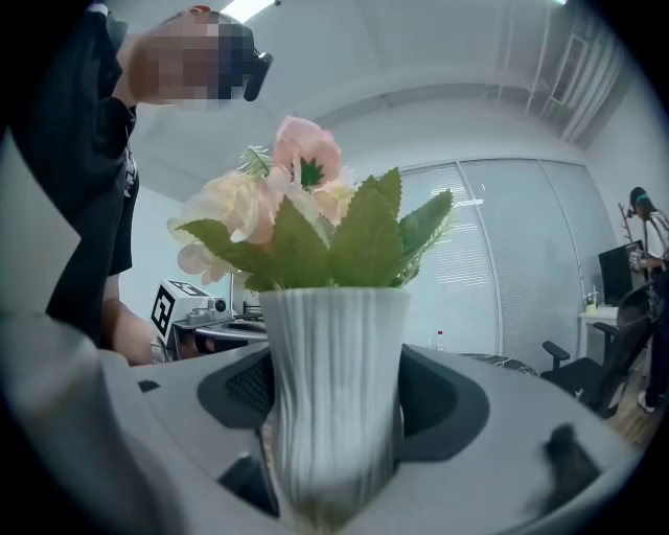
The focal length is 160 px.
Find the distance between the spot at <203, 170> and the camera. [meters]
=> About 2.10 m
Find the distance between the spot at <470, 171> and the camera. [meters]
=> About 1.09 m
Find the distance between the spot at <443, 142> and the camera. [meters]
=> About 1.21 m
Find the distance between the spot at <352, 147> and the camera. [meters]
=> About 1.65 m
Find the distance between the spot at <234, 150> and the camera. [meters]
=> About 1.94 m
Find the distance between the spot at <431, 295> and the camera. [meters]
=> About 1.13 m
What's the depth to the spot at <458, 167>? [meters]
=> About 1.14 m
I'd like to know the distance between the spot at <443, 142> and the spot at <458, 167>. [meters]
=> About 0.37 m
